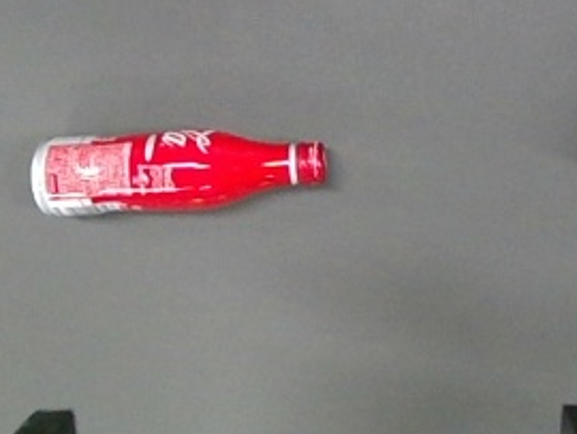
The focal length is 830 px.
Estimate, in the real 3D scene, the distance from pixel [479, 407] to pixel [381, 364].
7.2 cm
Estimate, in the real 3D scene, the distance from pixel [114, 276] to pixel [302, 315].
12.1 cm
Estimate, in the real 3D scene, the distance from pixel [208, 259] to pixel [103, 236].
6.7 cm
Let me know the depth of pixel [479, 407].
55.0 cm
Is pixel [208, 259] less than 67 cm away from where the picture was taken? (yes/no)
Yes
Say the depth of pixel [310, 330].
54.3 cm
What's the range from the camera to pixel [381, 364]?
54.6 cm
